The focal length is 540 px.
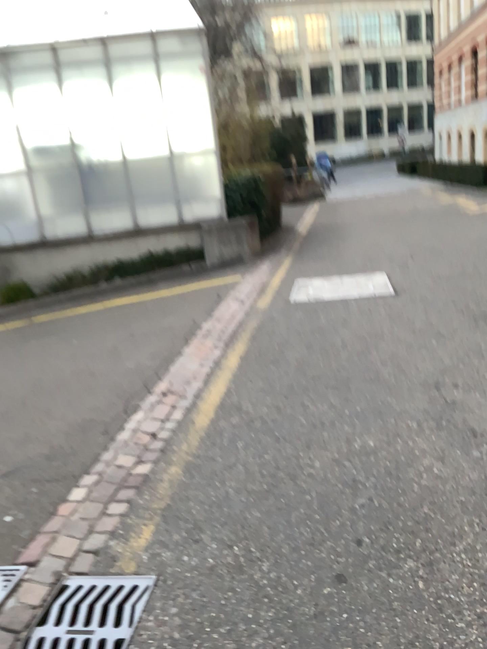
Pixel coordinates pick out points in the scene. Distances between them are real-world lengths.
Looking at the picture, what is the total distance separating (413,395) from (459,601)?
61.5 inches

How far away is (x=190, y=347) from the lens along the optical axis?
462cm

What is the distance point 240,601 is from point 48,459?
1.60 m

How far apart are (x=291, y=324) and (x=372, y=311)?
2.46 ft

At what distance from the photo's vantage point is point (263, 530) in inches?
85.9

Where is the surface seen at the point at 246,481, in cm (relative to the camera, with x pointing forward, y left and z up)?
(254, -2, -77)

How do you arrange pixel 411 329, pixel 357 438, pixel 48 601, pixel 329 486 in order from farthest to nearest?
pixel 411 329
pixel 357 438
pixel 329 486
pixel 48 601

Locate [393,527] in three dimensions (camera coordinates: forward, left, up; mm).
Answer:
(2100, -583, -811)

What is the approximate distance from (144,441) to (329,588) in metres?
1.50

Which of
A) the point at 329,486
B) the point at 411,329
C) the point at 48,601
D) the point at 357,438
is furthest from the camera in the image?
the point at 411,329

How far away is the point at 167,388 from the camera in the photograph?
381cm

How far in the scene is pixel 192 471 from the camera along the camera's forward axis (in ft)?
8.83

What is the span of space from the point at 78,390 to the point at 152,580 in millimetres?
2230

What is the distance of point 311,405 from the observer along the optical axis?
3.25m

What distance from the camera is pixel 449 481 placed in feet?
7.62

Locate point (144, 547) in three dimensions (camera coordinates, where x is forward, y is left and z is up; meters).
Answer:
(2.18, 0.39, -0.92)

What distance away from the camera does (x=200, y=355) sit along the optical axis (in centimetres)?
441

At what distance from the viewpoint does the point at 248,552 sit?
2062mm

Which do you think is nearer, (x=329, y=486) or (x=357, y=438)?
(x=329, y=486)

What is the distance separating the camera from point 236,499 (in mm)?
2412

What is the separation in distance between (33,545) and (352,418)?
5.62ft

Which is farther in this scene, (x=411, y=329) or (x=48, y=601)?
(x=411, y=329)
